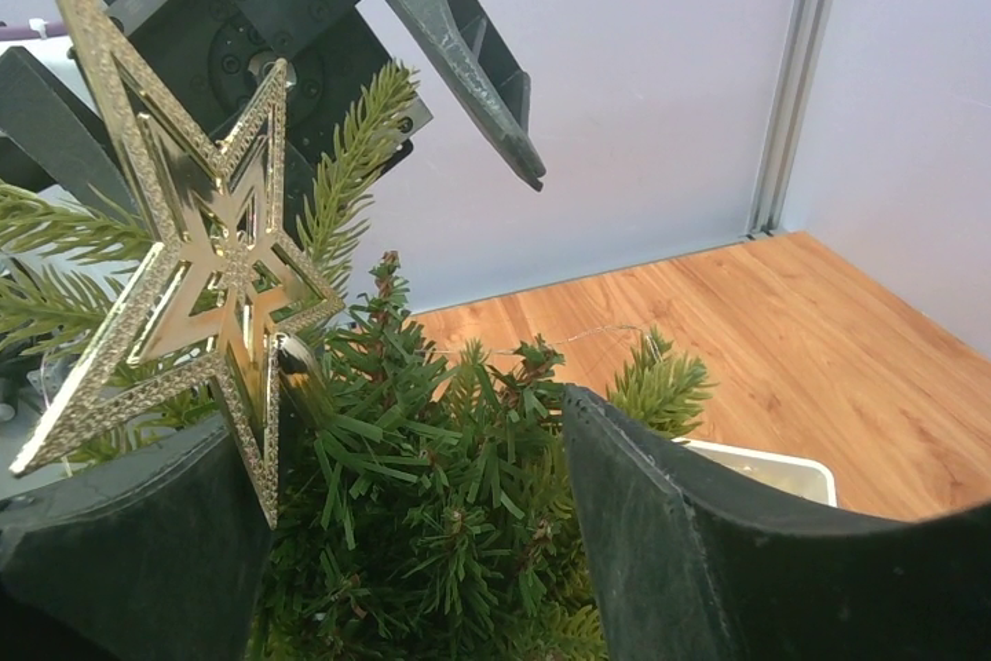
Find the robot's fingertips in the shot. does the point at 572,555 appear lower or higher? In the shot, the point at 572,555 appears lower than the robot's fingertips.
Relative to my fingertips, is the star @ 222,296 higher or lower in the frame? The star @ 222,296 is higher in the frame.
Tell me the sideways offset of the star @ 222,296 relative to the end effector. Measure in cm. 3.6 cm left to line up with the star @ 222,296.
